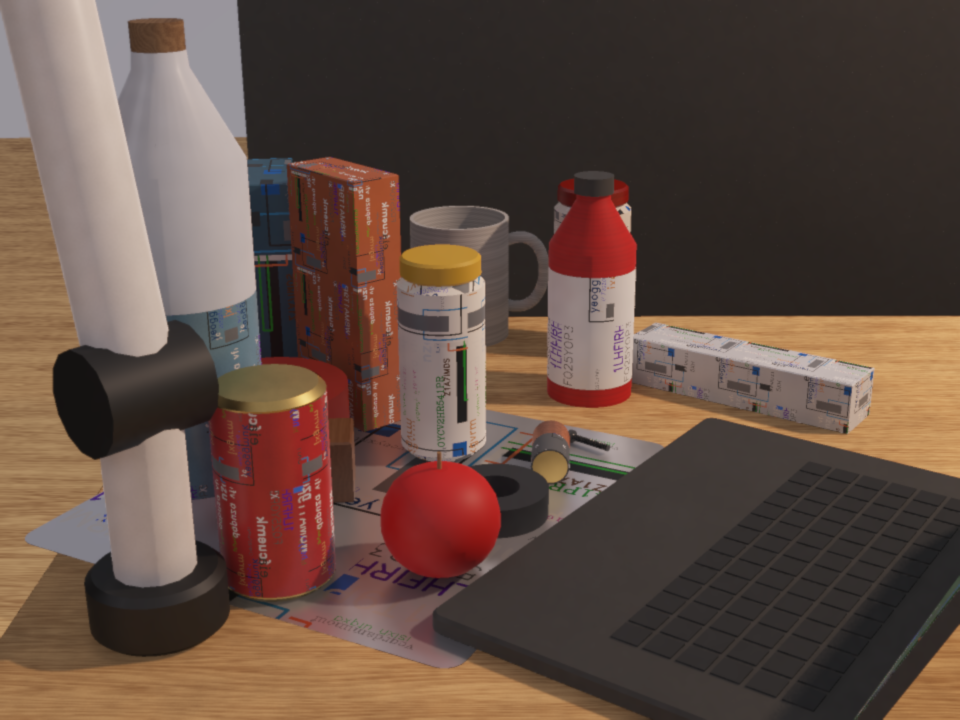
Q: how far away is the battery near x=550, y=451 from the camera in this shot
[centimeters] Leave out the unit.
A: 85.6
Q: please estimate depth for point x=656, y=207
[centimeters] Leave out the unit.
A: 142.7
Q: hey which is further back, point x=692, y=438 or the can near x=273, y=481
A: point x=692, y=438
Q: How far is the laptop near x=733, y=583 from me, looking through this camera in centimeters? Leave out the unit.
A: 71.5
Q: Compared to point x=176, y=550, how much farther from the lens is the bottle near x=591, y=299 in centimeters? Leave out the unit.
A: 28.7
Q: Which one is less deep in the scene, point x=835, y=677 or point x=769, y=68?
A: point x=835, y=677
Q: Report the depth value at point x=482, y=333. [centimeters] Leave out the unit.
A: 88.1
